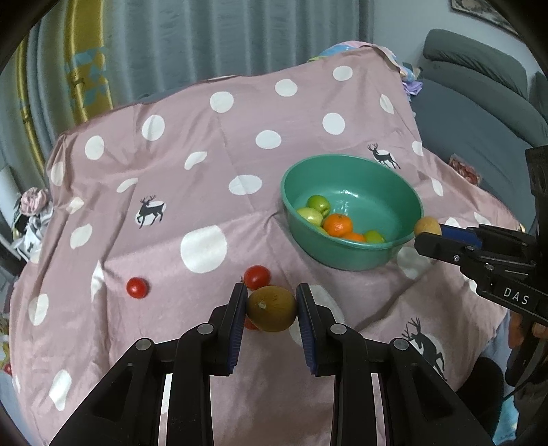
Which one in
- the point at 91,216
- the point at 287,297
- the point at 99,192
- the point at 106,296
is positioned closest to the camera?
the point at 287,297

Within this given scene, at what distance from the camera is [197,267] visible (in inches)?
10.99

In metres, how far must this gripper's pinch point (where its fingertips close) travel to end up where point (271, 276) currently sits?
0.128

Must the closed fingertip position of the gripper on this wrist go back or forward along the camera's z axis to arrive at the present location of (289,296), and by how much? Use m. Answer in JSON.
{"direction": "back", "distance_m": 0.019}

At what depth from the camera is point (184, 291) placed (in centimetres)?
25.3

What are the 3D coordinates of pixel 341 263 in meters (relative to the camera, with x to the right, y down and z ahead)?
(0.085, 0.036, 0.246)

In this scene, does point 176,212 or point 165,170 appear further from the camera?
point 165,170

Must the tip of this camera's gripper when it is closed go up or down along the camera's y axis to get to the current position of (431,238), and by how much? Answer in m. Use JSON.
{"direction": "up", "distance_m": 0.031}

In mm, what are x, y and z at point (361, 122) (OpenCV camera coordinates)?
(264, -329, 519)

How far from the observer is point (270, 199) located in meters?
0.377

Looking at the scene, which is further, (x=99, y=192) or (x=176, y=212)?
(x=99, y=192)

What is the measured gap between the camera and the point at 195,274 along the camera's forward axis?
273 mm

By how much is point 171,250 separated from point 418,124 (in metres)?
0.813

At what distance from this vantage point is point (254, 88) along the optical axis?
0.518m

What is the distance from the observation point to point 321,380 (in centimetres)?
16.7

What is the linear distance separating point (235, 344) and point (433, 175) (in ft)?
2.312

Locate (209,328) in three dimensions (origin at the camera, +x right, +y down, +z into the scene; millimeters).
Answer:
(-25, 38, 77)

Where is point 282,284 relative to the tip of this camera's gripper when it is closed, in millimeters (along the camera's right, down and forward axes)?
(12, 25, 116)

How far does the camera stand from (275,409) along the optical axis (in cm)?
15.1

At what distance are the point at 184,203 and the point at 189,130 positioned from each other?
25.3 cm

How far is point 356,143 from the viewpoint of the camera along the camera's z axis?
0.534 meters

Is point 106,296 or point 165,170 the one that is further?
point 165,170

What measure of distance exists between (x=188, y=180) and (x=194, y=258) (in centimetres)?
22.8

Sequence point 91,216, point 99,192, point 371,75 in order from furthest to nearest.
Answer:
point 371,75
point 99,192
point 91,216

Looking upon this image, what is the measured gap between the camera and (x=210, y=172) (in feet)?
1.456

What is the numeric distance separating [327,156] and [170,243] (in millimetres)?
285

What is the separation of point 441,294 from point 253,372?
0.870 feet
